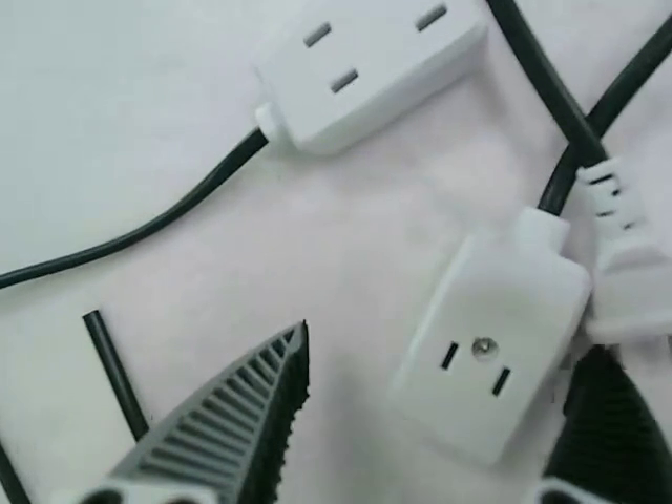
The real-world width of the white plastic connector at 496,331 is close to 29 mm.
Measured from the camera, the plug at 631,307 is 103 mm away.
The real-world distance between the white plastic connector at 496,331 and the plug at 631,307 is approximately 29 mm.
Judging from the image, the white plastic connector at 496,331 is about 56 mm long.
